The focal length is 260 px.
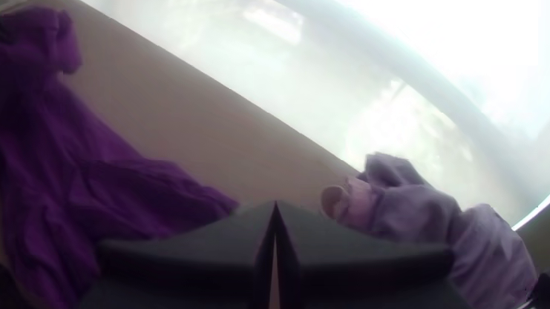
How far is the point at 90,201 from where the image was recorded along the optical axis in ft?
0.584

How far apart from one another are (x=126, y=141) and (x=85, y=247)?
145 millimetres

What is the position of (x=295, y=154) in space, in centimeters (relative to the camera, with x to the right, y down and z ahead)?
(3.1, 0.0, 38.4)

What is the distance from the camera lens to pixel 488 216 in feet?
0.664

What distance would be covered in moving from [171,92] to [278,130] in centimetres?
18.0

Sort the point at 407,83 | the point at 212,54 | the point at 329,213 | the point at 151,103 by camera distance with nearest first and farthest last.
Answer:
1. the point at 329,213
2. the point at 151,103
3. the point at 407,83
4. the point at 212,54

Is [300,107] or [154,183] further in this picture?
[300,107]

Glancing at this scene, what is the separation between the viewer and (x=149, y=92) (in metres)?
0.343

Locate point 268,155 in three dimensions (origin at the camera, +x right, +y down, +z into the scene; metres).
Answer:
(-0.009, 0.002, 0.360)

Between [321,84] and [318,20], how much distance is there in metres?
0.131

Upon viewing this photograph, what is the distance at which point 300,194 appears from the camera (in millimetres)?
337

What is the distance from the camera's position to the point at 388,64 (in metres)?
0.422

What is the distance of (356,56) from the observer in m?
0.437

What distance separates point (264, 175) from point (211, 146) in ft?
0.261

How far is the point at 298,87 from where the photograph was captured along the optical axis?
0.514 metres

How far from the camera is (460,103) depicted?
1.307 feet

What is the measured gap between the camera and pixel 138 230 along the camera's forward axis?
0.607ft

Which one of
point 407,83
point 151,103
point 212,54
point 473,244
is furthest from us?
point 212,54

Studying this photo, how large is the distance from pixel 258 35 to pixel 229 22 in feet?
0.244

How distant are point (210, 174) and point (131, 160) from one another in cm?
9.8

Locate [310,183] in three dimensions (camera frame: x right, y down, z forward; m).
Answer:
(0.050, 0.041, 0.357)

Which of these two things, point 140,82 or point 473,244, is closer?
point 473,244

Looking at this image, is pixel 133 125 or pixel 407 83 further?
pixel 407 83
